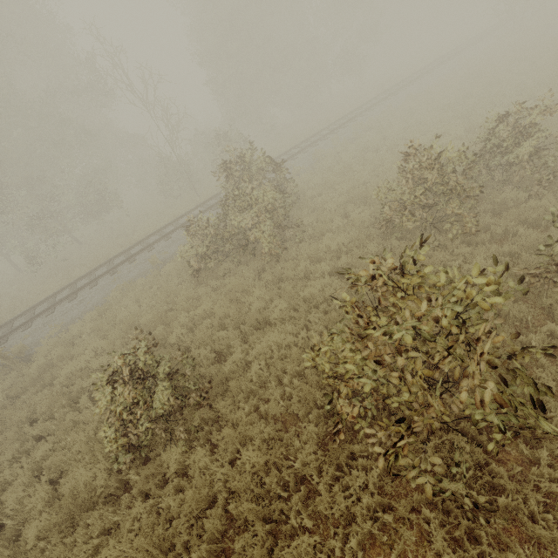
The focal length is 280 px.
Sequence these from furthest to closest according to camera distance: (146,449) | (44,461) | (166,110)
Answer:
(166,110) → (44,461) → (146,449)

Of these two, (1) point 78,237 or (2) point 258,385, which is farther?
(1) point 78,237

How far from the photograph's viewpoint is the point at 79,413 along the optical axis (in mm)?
7949

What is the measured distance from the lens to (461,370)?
464 cm

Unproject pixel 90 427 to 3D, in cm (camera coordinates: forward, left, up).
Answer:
(678, 459, -361)

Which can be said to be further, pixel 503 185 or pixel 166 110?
pixel 166 110

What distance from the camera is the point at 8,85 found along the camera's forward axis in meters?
18.0

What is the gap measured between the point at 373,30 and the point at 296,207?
89.1ft

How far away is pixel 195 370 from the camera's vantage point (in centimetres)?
693

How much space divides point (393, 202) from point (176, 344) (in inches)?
298

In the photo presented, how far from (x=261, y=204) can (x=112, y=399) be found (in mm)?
7016

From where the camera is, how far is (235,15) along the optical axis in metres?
23.2

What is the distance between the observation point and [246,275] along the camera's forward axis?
32.2ft

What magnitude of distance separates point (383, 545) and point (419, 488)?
0.90m

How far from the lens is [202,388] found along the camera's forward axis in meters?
5.95

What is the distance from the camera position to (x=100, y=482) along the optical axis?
5.41 metres

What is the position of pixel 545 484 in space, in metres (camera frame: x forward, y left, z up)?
(3.41, -3.26, -2.51)

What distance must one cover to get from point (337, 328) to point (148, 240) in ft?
44.0

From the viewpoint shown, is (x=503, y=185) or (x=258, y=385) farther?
(x=503, y=185)

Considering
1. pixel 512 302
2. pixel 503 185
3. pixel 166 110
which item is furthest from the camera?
pixel 166 110
